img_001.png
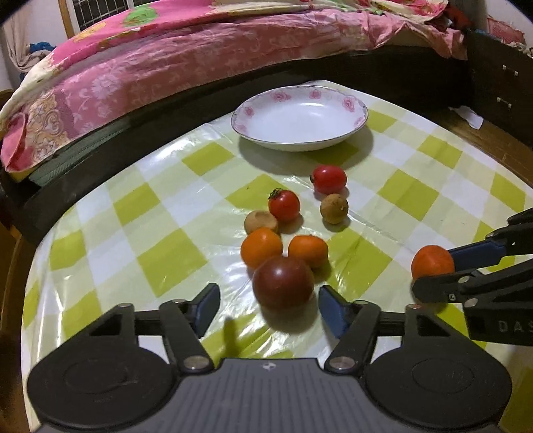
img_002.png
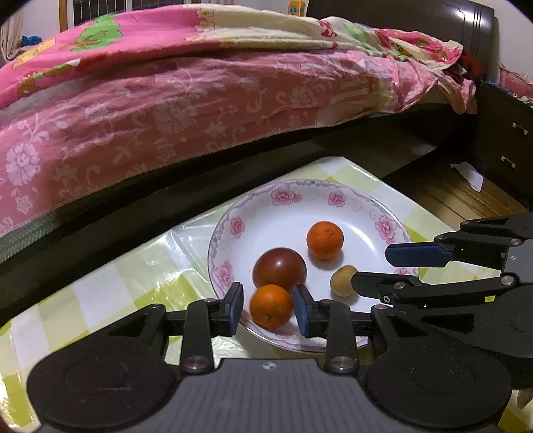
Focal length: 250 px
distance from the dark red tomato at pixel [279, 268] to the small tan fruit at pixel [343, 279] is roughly 0.053m
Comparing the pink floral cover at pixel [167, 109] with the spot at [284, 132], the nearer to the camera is the pink floral cover at pixel [167, 109].
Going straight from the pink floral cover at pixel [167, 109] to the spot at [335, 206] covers 0.198m.
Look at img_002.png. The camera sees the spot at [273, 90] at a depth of 0.252m.
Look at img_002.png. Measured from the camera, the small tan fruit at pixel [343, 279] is 0.187m away.
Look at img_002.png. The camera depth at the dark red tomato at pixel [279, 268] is 0.179m.
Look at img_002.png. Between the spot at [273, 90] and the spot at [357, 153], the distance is 0.211m.
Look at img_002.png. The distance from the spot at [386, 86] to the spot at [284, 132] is 0.243m.
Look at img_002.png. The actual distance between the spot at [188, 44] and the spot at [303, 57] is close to 0.152m.
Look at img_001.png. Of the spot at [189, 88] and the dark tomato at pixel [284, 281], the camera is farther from the spot at [189, 88].
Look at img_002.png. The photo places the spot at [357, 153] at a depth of 0.399m.
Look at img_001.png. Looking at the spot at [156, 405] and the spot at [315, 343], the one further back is the spot at [315, 343].
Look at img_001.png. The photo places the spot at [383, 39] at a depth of 0.427m.
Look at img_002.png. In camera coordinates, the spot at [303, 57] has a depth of 0.269m.
